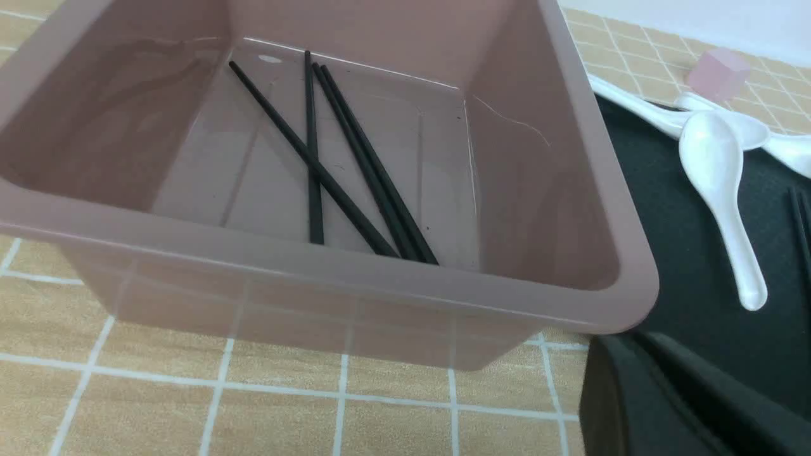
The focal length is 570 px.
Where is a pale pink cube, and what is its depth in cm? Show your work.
Location: (718, 72)
Endpoints: (697, 61), (739, 89)
Size in pixels = sqrt((739 - 697)**2 + (89 - 61)**2) = 50 px
Real size ~ 4.7 cm
Distance = focal length * real size / size in pixels = 570 * 4.7 / 50 = 53.6 cm
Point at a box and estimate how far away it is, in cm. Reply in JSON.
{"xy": [551, 158], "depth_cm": 27.3}
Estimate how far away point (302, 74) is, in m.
0.384
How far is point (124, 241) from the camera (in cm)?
14.9
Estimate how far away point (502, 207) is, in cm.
31.1
